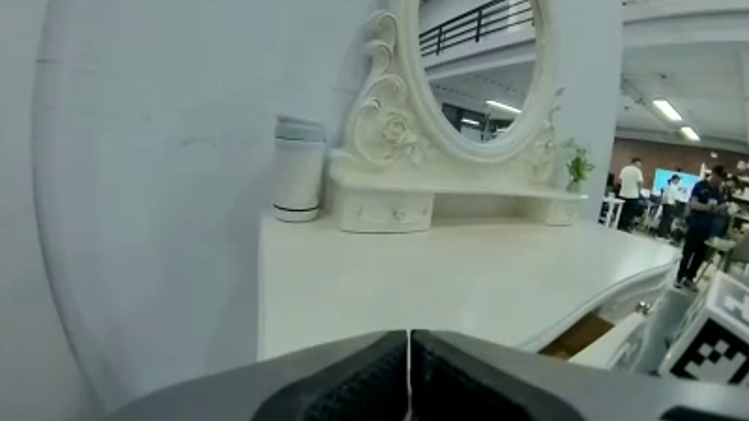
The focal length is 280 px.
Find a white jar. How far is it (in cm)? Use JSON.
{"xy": [298, 167], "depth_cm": 46.1}
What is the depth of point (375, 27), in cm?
52.5
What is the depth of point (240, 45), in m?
0.463
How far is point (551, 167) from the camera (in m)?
0.835
